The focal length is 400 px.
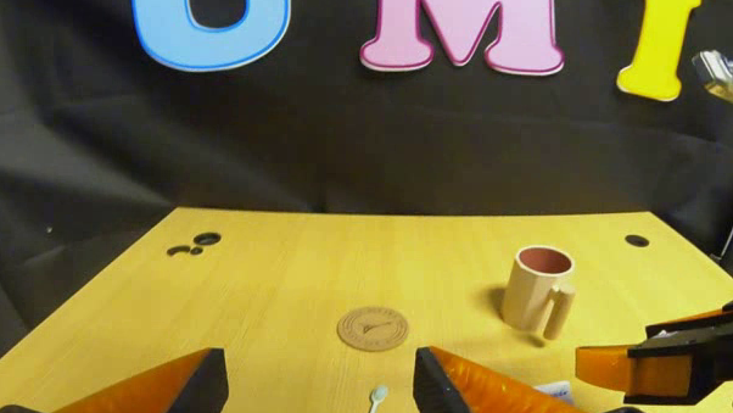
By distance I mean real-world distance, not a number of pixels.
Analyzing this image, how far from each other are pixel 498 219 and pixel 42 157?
3.002 ft

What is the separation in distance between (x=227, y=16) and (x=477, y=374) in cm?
63.6

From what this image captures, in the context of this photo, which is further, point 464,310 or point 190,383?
point 464,310

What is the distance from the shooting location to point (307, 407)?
1.112 ft

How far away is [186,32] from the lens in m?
0.534

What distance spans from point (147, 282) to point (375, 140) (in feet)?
1.527

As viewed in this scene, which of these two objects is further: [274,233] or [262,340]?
[274,233]

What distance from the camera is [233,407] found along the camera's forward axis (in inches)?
12.85

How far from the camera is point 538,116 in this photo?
0.662m

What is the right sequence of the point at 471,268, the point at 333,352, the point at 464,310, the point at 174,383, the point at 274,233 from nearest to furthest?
the point at 174,383
the point at 333,352
the point at 464,310
the point at 471,268
the point at 274,233

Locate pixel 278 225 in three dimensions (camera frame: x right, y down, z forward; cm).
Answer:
(-16.7, 4.3, 72.6)

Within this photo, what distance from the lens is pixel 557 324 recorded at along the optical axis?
0.397 metres

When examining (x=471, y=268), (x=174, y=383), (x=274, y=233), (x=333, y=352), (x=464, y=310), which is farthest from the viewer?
(x=274, y=233)

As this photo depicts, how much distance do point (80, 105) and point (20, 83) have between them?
0.156 metres

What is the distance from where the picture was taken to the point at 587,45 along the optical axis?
587 millimetres

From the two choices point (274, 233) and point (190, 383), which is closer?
point (190, 383)

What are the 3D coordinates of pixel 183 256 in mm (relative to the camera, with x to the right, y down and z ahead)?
(-305, 100, 599)

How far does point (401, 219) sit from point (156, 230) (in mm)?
481

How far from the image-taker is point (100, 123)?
23.28 inches

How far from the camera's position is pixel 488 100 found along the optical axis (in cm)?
64.8

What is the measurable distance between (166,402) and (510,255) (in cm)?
60.5

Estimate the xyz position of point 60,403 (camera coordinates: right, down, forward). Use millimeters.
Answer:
(-315, 252, 268)

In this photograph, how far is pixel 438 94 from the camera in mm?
640
